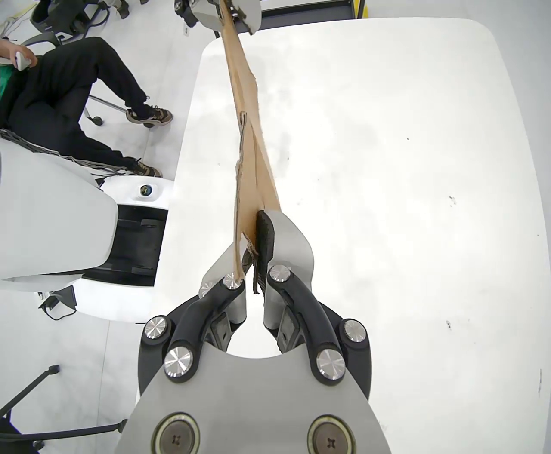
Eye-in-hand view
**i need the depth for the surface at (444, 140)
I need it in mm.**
310 mm

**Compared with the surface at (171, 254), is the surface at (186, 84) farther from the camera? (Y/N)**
Y

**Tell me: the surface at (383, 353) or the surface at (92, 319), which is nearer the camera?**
the surface at (383, 353)

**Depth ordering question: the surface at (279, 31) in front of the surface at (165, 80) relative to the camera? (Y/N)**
Y

